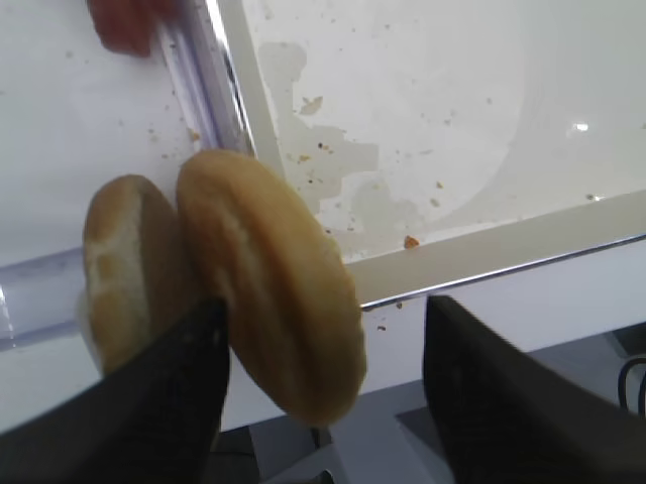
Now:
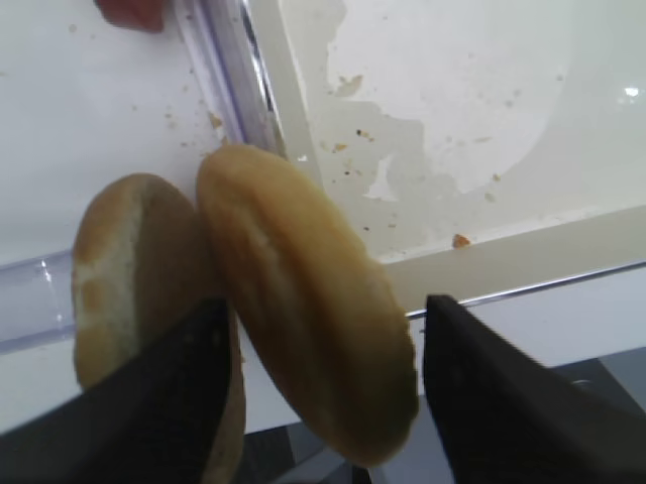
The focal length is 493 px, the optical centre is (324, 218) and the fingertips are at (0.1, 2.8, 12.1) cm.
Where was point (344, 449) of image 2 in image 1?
[304, 413]
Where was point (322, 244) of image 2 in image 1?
[287, 218]
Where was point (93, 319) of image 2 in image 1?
[108, 285]
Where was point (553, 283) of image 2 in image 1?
[489, 275]
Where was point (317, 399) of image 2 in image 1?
[281, 368]
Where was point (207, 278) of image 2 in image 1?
[187, 278]
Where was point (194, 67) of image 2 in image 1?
[175, 88]
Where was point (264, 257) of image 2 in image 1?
[236, 239]
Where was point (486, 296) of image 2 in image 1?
[432, 287]
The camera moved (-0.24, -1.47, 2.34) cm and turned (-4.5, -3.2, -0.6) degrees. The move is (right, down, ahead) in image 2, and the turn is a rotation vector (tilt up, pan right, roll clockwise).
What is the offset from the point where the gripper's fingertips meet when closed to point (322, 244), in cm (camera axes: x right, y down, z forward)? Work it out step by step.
Match in image 1: (287, 218)
Lens distortion: small
With the camera's turn undone = (287, 218) rotated by (4.5, 3.2, 0.6) degrees = (315, 179)
Shift in y = 179 - 244 = -65 px
Pixels from centre = 179 - 218 = -39 px
Depth = (focal length * move down - pixels from centre * move ahead) / shift = (493 * (-1.47) - (-39) * 2.34) / (-65) = (-724.71 - (-91.26)) / (-65) = -633.45 / (-65) = 9.7 cm
Right of the camera = (x - centre x) * depth / focal length = (322 - 324) * 9.7 / 493 = 0.0 cm
Down from the camera = (y - centre y) * depth / focal length = (244 - 218) * 9.7 / 493 = 0.5 cm
From the fingertips = (right, down, depth) - fingertips = (0.0, 0.5, 9.7) - (0.1, 2.8, 12.1) = (-0.1, -2.3, -2.4) cm
Would closing now pinch that exact spot? no
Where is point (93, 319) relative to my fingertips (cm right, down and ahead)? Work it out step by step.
Match in image 1: (108, 285)
Lens distortion: small
With the camera's turn undone = (108, 285) rotated by (4.5, 3.2, 0.6) degrees = (141, 243)
Shift in y = 243 - 319 = -76 px
Pixels from centre = 243 - 218 = 25 px
Depth = (focal length * move down - pixels from centre * move ahead) / shift = (493 * (-1.47) - 25 * 2.34) / (-76) = (-724.71 - 58.5) / (-76) = -783.21 / (-76) = 10.3 cm
Right of the camera = (x - centre x) * depth / focal length = (93 - 324) * 10.3 / 493 = -4.8 cm
Down from the camera = (y - centre y) * depth / focal length = (319 - 218) * 10.3 / 493 = 2.1 cm
From the fingertips = (right, down, depth) - fingertips = (-4.8, 2.1, 10.3) - (0.1, 2.8, 12.1) = (-4.9, -0.7, -1.8) cm
Would closing now pinch that exact spot? maybe
